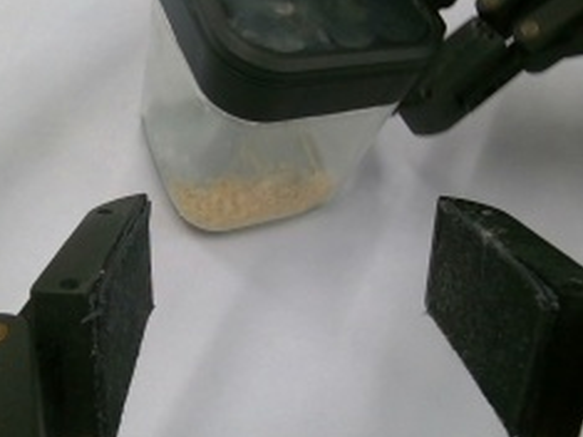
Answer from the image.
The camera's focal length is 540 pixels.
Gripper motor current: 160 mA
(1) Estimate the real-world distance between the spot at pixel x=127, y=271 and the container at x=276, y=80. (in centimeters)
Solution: 7.8 cm
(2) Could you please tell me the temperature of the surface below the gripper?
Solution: I can't tell from a photo.
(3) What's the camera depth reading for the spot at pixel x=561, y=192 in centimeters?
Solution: It's about 28.1 cm away.
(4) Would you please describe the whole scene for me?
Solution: A clear container with a black lid sits between and beyond two dark gripper jaws, with a layer of tan, grainy material at its bottom. Another dark mechanical part reaches in from the upper right, next to the container. The background is a plain, pale surface.
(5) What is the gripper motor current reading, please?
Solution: The gripper motor current is 160 mA.
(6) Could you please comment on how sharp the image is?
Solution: It's rather soft and slightly blurry.
